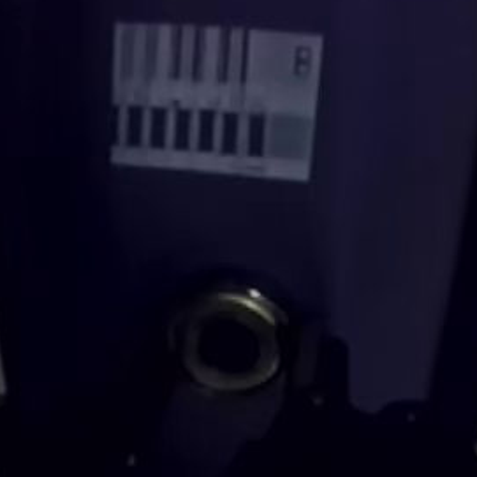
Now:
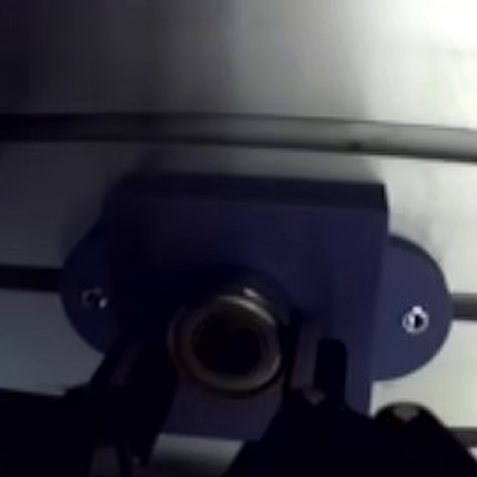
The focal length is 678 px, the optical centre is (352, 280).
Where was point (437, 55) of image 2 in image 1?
out of view
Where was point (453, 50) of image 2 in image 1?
out of view
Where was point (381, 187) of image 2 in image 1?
out of view
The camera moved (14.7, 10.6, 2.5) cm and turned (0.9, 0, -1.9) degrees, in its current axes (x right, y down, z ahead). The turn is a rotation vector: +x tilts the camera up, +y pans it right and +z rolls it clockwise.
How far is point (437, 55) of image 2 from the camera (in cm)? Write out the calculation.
Match in image 1: out of view, so can't triangulate
Depth by eye ≈ 17.5 cm
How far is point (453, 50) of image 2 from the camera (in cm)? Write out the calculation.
Match in image 1: out of view, so can't triangulate
Depth by eye ≈ 17.4 cm
